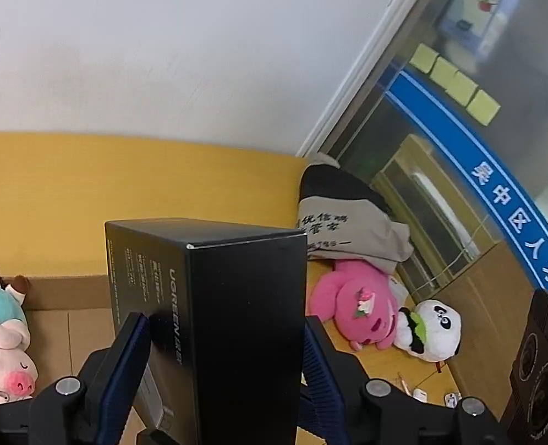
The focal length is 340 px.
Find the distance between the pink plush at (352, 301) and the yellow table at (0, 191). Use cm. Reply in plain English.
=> distance from the pink plush at (352, 301) to the yellow table at (0, 191) is roughly 72.7 cm
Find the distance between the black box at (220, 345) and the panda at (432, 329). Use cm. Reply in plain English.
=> distance from the black box at (220, 345) to the panda at (432, 329) is roughly 77.2 cm
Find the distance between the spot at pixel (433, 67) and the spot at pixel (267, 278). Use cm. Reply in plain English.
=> distance from the spot at pixel (433, 67) to the spot at pixel (267, 278) is roughly 99.8 cm
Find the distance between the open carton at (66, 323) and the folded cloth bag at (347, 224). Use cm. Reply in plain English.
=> distance from the open carton at (66, 323) to the folded cloth bag at (347, 224) is roughly 60.8 cm
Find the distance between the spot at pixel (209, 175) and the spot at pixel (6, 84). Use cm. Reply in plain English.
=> distance from the spot at pixel (209, 175) to the spot at pixel (6, 84) is roughly 53.9 cm
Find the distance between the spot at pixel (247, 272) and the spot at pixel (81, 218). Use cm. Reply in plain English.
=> distance from the spot at pixel (247, 272) to the spot at pixel (81, 218) is roughly 57.3 cm
